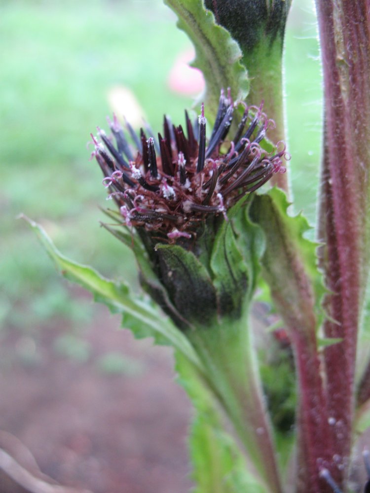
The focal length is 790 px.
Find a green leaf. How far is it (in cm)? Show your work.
Location: (119, 300)
Opposite edges: (24, 217), (199, 361)
Span in pixels = sqrt((199 - 24)^2 + (361 - 217)^2) = 227 px
Physical span: about 2.9 cm
Depth = focal length * physical span / span in pixels = 790 * 2.9 / 227 = 10.1 cm
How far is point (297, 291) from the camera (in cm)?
9.5
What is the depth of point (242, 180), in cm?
8.4
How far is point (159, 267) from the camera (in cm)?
8.9
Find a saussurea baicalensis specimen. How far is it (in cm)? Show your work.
Location: (186, 192)
Opposite edges: (165, 310), (222, 93)
Span in pixels = sqrt((222 - 165)^2 + (310 - 93)^2) = 224 px
Physical span: about 2.4 cm
Depth = focal length * physical span / span in pixels = 790 * 2.4 / 224 = 8.5 cm
